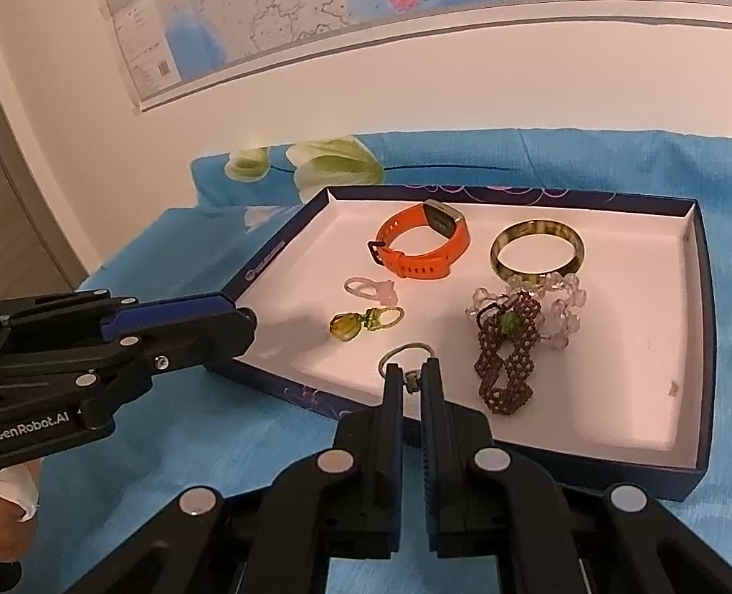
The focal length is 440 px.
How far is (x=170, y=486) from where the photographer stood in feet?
0.728

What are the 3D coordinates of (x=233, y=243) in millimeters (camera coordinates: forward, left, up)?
(419, 132, 51)

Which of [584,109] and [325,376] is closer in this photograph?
[325,376]

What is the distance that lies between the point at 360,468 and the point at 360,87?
0.390 m

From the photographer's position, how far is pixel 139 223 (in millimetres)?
872

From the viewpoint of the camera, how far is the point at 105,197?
2.966ft

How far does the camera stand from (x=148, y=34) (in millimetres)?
482

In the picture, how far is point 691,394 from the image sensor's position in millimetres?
159

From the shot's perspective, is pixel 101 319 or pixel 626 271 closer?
pixel 101 319

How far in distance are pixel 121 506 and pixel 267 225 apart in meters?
0.285

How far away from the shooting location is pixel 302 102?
44.0 centimetres

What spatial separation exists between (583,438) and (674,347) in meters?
0.073

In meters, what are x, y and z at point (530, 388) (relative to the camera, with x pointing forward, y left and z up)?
(0.199, -0.078, -0.045)

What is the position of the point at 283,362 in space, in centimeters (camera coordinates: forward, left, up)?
(27.3, 5.2, -4.2)

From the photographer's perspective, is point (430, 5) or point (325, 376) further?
point (430, 5)

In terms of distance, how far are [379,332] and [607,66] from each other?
0.857 ft

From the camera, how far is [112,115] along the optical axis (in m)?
0.662

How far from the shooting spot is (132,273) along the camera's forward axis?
0.448m

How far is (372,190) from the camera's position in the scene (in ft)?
1.162

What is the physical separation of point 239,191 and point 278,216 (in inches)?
6.03

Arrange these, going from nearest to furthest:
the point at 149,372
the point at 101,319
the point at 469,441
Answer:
the point at 469,441
the point at 149,372
the point at 101,319

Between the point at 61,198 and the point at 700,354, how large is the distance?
146.6 centimetres

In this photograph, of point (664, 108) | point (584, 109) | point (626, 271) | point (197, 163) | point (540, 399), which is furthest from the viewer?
point (197, 163)
